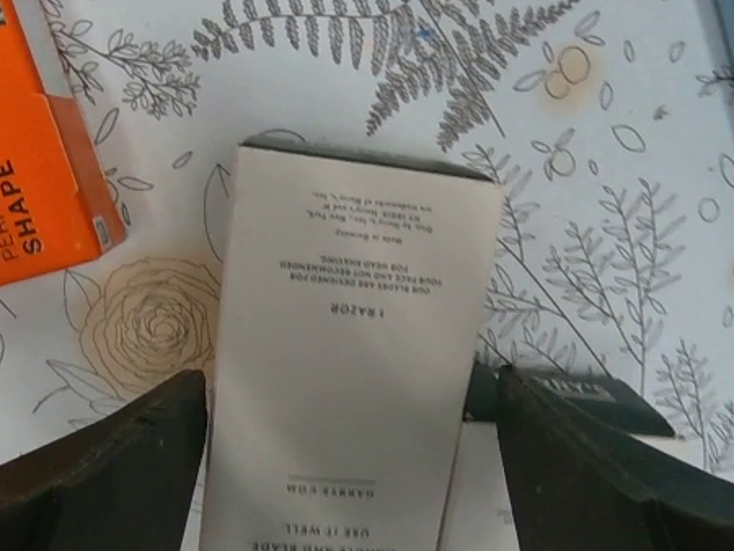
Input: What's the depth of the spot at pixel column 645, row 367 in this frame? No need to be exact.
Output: Roughly 19 cm from the viewpoint.
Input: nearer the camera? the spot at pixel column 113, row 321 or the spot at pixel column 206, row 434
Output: Closer: the spot at pixel column 206, row 434
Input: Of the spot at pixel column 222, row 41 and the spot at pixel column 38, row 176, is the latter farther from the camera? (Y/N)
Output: N
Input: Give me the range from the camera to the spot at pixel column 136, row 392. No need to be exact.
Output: Estimated at 17 cm.
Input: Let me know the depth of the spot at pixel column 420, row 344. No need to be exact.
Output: About 14 cm.
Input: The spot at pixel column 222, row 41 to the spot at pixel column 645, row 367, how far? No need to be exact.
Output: Best guess: 15 cm.
